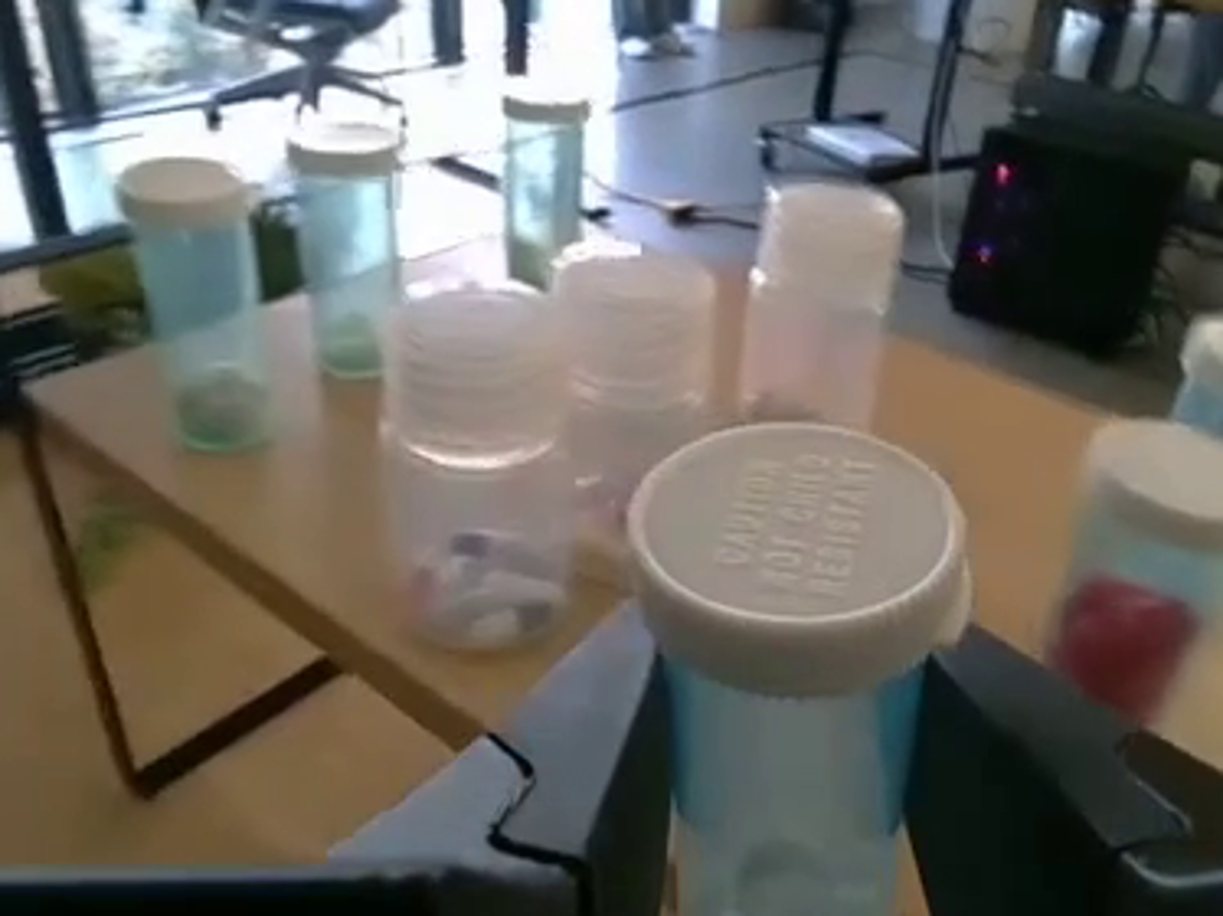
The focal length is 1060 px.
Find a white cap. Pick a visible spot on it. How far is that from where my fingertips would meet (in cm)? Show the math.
Where the fingertips would meet: at (789, 641), depth ≈ 10.9 cm
White cap: at (802, 577), depth ≈ 8.2 cm
Forward = object depth − fingertip depth = 8.2 − 10.9 = -2.7 cm
Right of the fingertips ≈ -0.2 cm
Down from the fingertips ≈ -1.0 cm
Distance = √(forward² + right² + down²) = √((-2.7)² + (-0.2)² + (-1.0)²) = 2.9 cm
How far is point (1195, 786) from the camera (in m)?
0.066
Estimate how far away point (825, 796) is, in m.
0.090
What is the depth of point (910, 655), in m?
0.084
